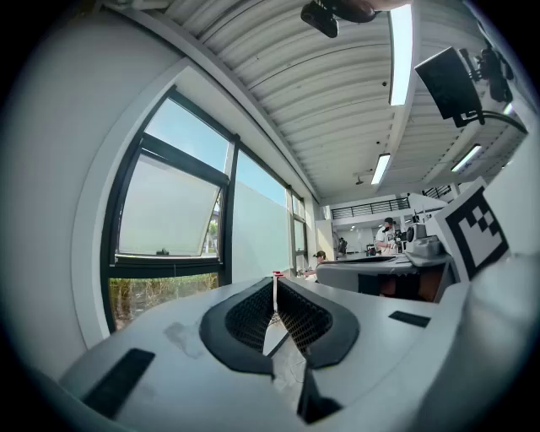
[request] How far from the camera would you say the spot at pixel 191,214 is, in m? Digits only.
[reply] 1.111
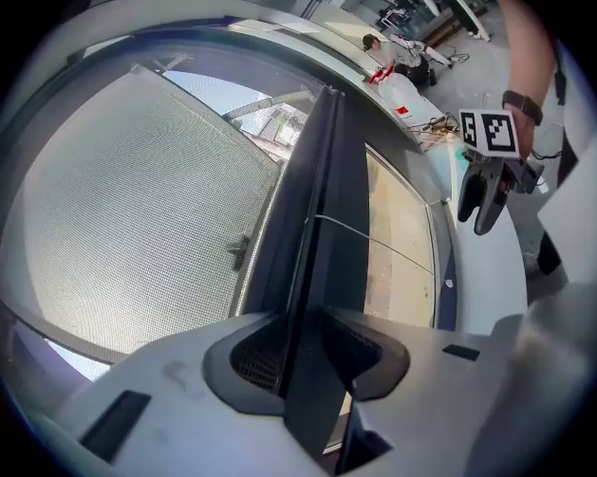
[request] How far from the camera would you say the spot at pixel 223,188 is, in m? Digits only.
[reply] 0.441
